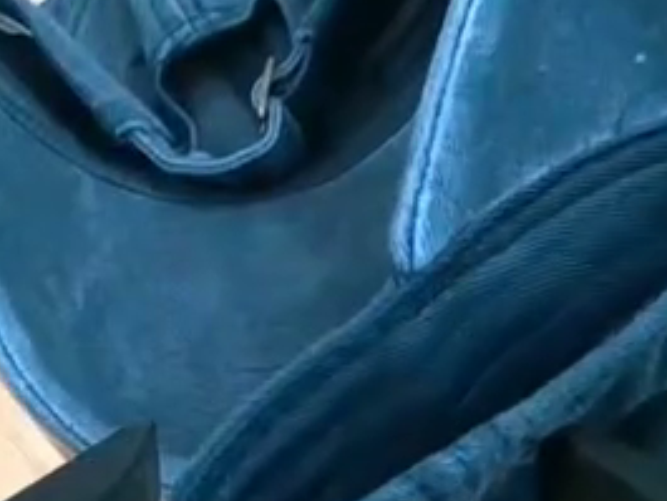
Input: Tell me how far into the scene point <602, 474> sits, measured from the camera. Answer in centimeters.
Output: Looks like 8.8 centimeters.
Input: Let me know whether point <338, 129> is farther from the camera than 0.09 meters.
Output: Yes
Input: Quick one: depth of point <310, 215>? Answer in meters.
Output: Maybe 0.190 meters.
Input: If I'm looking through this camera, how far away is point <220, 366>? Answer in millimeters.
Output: About 167 millimeters.
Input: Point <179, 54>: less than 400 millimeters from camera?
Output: Yes
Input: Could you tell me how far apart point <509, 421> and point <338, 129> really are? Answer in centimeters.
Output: I'd say 11.6 centimeters.
